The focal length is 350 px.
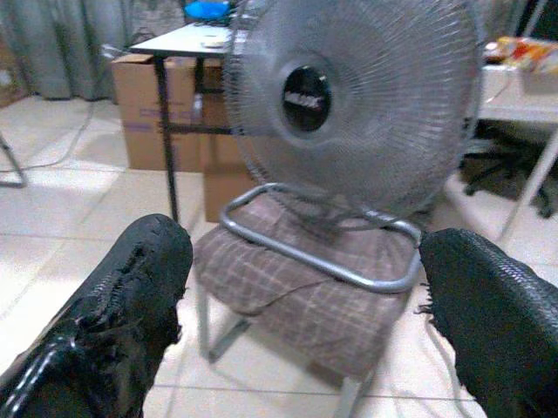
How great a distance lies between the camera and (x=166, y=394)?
85.0 centimetres

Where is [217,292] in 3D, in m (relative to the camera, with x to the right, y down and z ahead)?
(-0.112, 0.162, 0.662)

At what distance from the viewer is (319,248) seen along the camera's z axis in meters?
0.682

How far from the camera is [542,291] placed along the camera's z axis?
0.218ft

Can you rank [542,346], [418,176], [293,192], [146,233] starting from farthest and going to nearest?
[293,192]
[418,176]
[146,233]
[542,346]

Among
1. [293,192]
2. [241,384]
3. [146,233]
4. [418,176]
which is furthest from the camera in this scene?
[241,384]

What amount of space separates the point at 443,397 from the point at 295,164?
0.703 metres

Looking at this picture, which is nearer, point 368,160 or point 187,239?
point 187,239

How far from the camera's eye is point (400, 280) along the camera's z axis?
60.1cm

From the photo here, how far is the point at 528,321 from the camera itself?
63 mm

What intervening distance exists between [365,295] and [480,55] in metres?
0.378

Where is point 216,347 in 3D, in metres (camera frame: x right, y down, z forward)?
(-0.164, 0.383, 0.956)

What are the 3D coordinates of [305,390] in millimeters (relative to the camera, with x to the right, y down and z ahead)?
(67, 454, 874)

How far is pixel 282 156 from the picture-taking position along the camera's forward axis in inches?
25.64

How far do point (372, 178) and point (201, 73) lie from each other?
0.683m

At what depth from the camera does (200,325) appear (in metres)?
0.836

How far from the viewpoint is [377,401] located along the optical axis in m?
0.860

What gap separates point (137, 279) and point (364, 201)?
585 mm

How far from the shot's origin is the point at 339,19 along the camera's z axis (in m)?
0.500

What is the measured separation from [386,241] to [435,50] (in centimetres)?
37.5

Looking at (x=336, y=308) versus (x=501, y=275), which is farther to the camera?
(x=336, y=308)

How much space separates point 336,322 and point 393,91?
35.7 cm

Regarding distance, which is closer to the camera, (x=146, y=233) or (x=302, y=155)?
(x=146, y=233)
